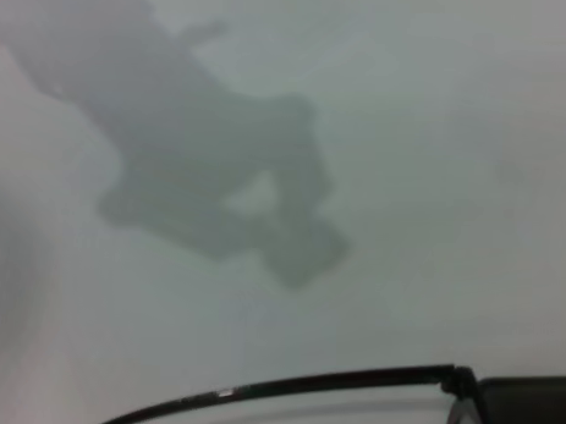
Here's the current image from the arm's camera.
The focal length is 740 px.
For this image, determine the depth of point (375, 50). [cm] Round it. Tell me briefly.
The picture puts point (375, 50) at a depth of 37 centimeters.

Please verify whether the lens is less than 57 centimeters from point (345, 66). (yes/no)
yes

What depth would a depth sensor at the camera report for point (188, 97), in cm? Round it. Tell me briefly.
Judging by eye, point (188, 97) is 35 centimeters from the camera.

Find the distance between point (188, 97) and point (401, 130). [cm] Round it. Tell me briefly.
The straight-line distance between point (188, 97) and point (401, 130) is 10 centimeters.

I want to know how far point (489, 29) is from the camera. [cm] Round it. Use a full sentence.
The estimated depth of point (489, 29) from the camera is 38 centimeters.

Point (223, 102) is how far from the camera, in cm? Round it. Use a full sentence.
The estimated depth of point (223, 102) from the camera is 35 centimeters.

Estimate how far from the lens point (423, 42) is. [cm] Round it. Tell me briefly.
Point (423, 42) appears at a camera distance of 37 centimeters.

